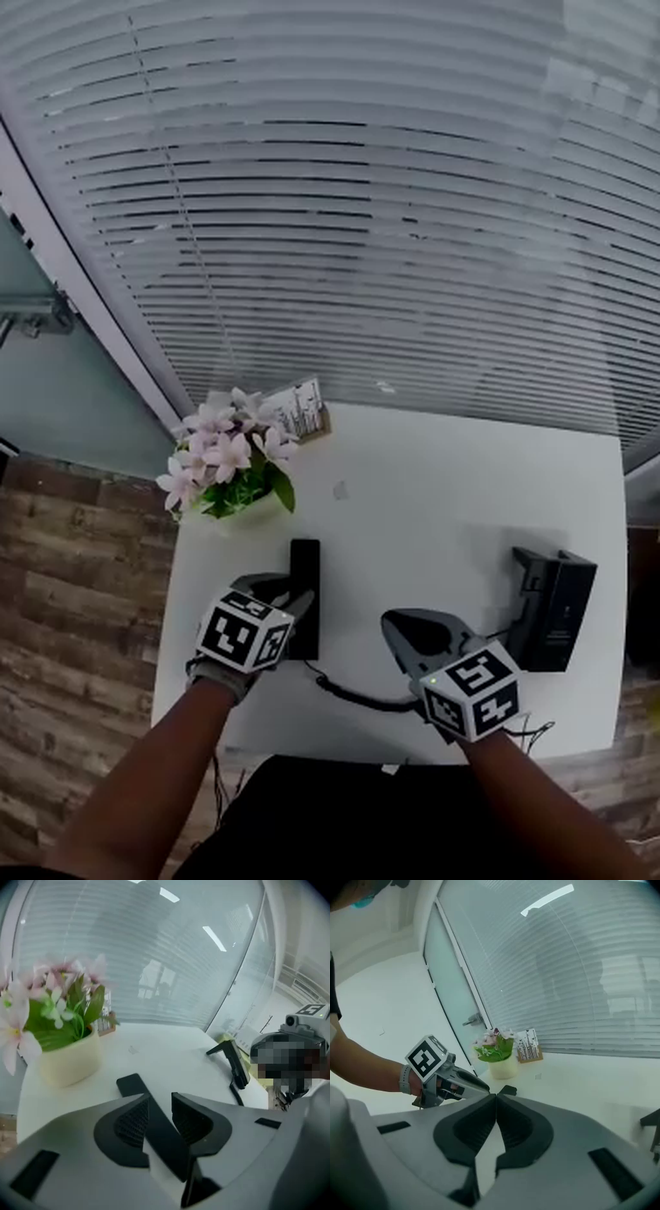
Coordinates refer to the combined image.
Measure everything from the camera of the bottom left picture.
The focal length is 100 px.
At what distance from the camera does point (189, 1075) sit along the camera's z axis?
0.25 metres

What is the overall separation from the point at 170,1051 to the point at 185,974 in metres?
0.34

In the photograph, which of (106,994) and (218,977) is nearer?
(106,994)

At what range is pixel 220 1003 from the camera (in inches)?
25.22

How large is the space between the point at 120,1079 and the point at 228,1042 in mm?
354

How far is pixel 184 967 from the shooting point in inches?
13.32

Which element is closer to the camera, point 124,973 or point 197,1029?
point 124,973

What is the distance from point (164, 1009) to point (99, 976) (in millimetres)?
339

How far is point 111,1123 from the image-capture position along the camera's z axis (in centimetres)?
4.7

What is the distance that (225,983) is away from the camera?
1.744 feet

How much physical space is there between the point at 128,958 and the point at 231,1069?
54.7 cm

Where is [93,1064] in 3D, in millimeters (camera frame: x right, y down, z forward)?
(-130, 35, 150)

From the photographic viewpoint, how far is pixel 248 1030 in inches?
29.42

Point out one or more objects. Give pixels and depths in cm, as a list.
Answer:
- handset (135,1085): 15.6 cm

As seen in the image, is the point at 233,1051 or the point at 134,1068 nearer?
the point at 134,1068

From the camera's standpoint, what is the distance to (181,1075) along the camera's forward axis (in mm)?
244

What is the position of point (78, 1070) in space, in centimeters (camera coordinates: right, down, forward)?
(-13.8, 4.1, 12.2)

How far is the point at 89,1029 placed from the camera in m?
0.14
